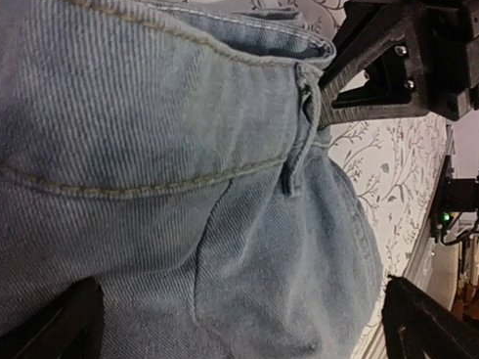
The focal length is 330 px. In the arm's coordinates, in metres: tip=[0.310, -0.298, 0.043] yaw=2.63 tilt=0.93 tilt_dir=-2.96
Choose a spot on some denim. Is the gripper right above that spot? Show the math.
Denim: pixel (138, 147)
Spot straight below the gripper: (187, 277)
Offset right in the image ≈ -0.030 m
Offset up in the image ≈ 0.046 m
Image right, in the arm's axes = (cos(yaw), sin(yaw)) = (cos(2.63), sin(2.63)) = (-0.872, 0.490)
Image up, in the arm's axes = (-sin(yaw), cos(yaw)) = (-0.490, -0.872)
Move = offset right × image right + offset up × image up = -0.030 × (-0.872, 0.490) + 0.046 × (-0.490, -0.872) = (0.004, -0.055) m
New position = tip + move = (0.310, -0.298) + (0.004, -0.055) = (0.314, -0.353) m
Distance to move = √(0.004² + (-0.055)²) = 0.055 m
Lined up (within 0.02 m)? 0.055 ≥ 0.02, so no
